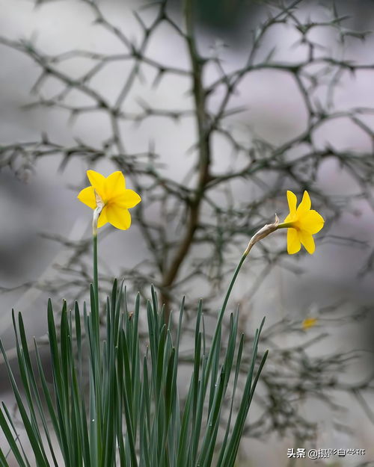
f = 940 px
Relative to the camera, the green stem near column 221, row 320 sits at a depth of eight hundred thirty-one millimetres.
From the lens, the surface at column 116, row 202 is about eight hundred eighty millimetres away.
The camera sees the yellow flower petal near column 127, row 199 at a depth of eight hundred seventy-six millimetres.
